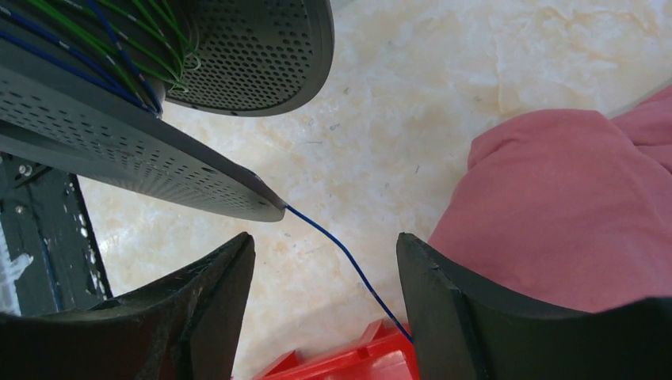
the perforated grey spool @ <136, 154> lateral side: left
